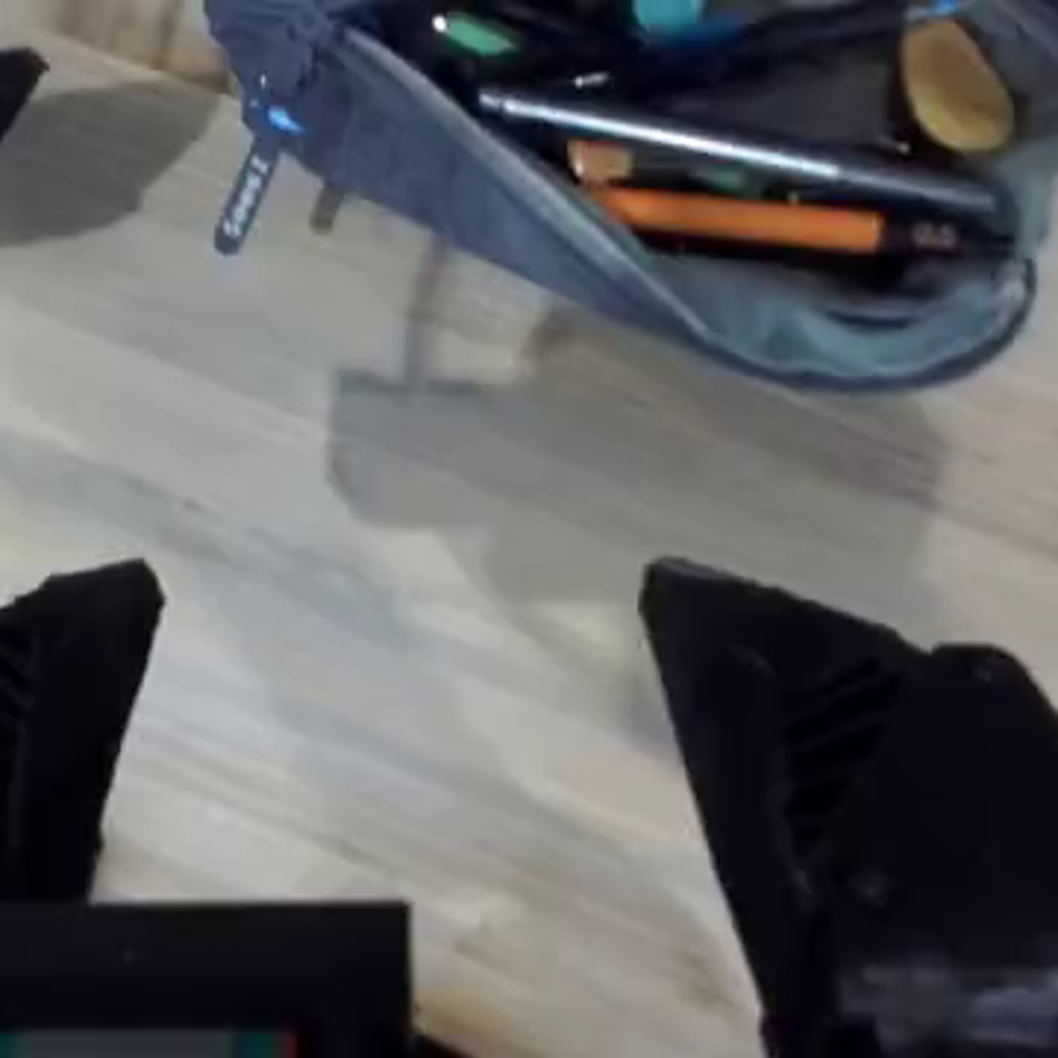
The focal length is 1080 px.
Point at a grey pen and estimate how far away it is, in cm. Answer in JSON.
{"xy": [962, 195], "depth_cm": 27.8}
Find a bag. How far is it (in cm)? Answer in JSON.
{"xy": [342, 107], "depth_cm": 27.7}
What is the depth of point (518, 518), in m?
0.369
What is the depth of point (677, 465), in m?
0.352
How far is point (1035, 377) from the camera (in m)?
0.321
